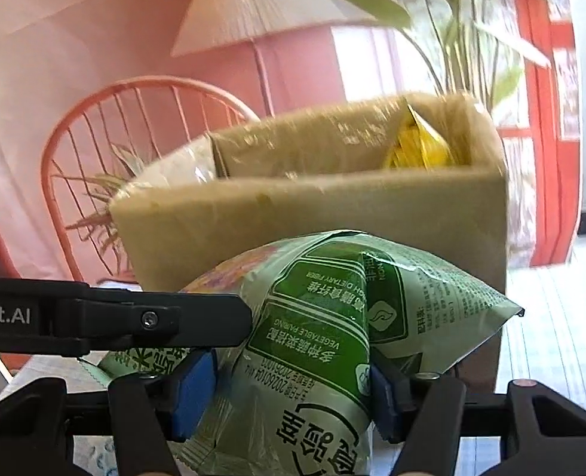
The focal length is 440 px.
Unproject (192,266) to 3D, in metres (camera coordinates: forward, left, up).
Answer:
(0.337, 0.077, -0.021)

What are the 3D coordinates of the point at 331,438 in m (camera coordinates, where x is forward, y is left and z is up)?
(0.111, -0.011, -0.053)

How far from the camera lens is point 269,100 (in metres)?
0.601

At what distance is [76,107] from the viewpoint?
1.953ft

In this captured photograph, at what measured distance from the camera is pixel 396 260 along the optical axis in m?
0.150

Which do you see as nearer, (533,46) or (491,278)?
(491,278)

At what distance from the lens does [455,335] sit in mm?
152

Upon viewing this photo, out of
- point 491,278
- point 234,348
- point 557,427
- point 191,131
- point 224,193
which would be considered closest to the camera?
point 557,427

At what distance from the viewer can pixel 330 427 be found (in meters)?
0.111

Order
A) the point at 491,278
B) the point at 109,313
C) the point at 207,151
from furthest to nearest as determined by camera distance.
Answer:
the point at 207,151, the point at 491,278, the point at 109,313

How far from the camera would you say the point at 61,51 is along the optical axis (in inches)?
21.82

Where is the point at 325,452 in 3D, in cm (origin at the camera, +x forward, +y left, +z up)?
(11.0, -0.9, -5.7)

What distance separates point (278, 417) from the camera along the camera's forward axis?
0.117 meters

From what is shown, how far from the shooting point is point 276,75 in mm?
586

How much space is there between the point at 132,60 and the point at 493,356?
57.1 centimetres

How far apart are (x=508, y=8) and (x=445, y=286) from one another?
22.61 inches

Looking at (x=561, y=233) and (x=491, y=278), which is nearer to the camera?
(x=491, y=278)

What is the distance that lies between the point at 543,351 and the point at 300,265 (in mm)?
341

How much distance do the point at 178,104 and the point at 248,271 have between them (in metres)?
0.511

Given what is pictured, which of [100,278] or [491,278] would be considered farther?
[100,278]

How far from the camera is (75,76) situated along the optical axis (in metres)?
0.574

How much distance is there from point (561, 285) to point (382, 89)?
352mm

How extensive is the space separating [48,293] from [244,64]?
1.782 feet
